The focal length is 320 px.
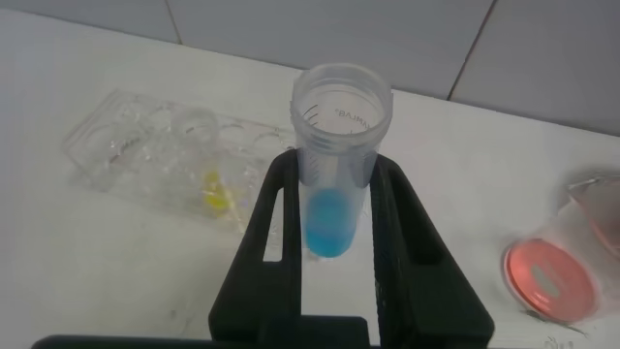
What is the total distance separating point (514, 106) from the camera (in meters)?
0.39

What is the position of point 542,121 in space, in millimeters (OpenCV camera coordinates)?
(293, -70, 389)

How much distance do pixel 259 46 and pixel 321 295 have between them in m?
0.34

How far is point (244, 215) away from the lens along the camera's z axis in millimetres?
299

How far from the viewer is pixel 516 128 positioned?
1.254 ft

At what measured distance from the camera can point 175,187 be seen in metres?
0.33

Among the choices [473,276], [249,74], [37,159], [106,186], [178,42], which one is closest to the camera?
[473,276]

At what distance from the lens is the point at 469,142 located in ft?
1.21

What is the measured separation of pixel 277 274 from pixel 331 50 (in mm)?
384

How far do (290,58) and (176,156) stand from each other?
0.21 metres

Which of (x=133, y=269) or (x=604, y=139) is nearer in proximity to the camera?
(x=133, y=269)

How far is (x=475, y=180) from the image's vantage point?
33.7cm

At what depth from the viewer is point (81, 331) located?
0.830ft

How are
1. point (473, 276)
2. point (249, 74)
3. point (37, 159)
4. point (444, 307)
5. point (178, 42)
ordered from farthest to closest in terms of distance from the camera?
point (178, 42)
point (249, 74)
point (37, 159)
point (473, 276)
point (444, 307)

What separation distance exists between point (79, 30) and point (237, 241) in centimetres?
47.7

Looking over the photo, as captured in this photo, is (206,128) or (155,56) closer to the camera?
(206,128)

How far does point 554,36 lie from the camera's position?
315mm

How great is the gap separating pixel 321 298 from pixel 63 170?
31.6 cm

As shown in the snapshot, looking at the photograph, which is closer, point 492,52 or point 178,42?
point 492,52

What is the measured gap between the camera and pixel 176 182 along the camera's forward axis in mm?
329

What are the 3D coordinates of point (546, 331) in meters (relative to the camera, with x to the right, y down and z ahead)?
(0.194, 0.124, 0.252)

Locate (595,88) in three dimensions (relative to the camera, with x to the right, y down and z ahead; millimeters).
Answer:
(315, -98, 341)

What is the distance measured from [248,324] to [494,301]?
0.895 ft
